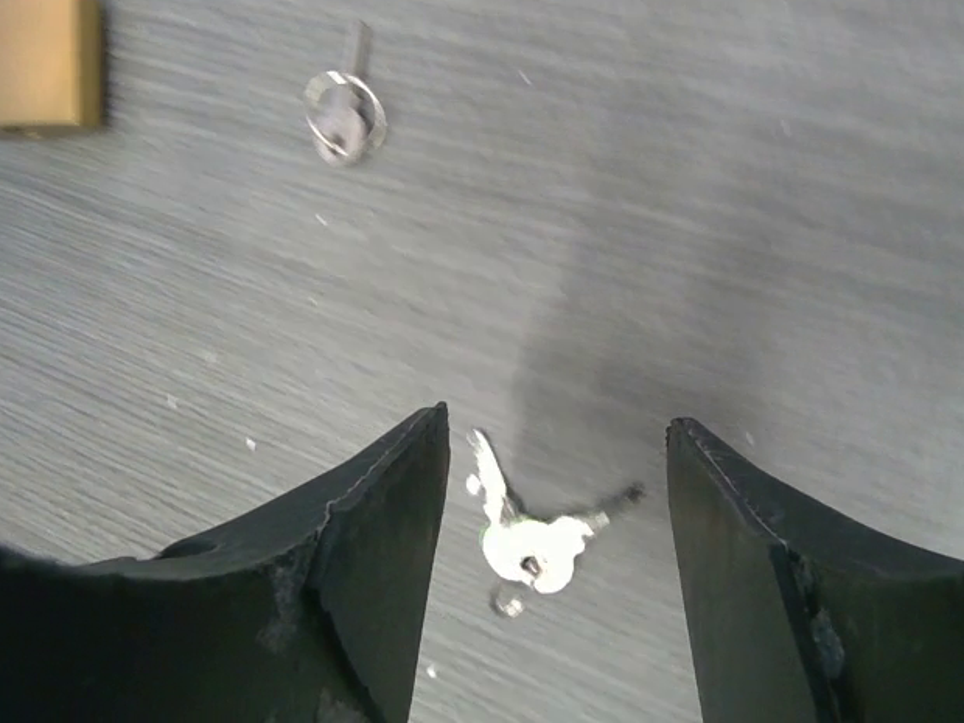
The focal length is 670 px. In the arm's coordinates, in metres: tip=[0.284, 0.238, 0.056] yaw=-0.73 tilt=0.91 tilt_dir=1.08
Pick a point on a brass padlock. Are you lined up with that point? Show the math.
Brass padlock: at (30, 50)
Where the gripper would land if lowered straight down: (597, 409)
Gap right in the image ≈ -0.189 m
Gap up in the image ≈ 0.115 m
Image right, in the arm's axes = (cos(yaw), sin(yaw)) = (cos(-0.73), sin(-0.73)) = (0.745, -0.667)
Image up, in the arm's axes = (-sin(yaw), cos(yaw)) = (0.667, 0.745)
Move = gap right × image right + gap up × image up = -0.189 × (0.745, -0.667) + 0.115 × (0.667, 0.745) = (-0.064, 0.212) m
Goal = tip + move = (0.284, 0.238) + (-0.064, 0.212) = (0.220, 0.450) m
Distance to move = √((-0.064)² + 0.212²) = 0.221 m
Lined up (within 0.02 m)? 0.221 ≥ 0.02, so no
